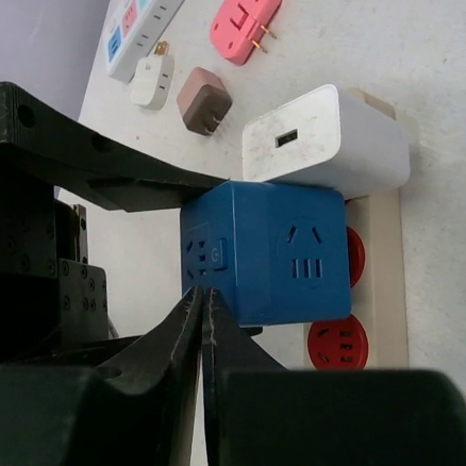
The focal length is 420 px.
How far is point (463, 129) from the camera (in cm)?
20.5
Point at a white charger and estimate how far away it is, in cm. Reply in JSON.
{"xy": [326, 139], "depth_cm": 16.1}
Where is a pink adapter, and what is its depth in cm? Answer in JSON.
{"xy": [244, 17], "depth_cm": 33.4}
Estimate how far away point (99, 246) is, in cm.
56.9
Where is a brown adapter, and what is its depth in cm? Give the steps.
Pixel: (203, 100)
Opposite edges: (186, 126), (219, 78)
Span in the image = √((219 − 186)² + (126 − 78)²) = 58 px
Physical span ≈ 5.2 cm
Depth = focal length × physical span / span in the image = 420 × 5.2 / 58 = 37.7 cm
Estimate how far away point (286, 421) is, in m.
0.031
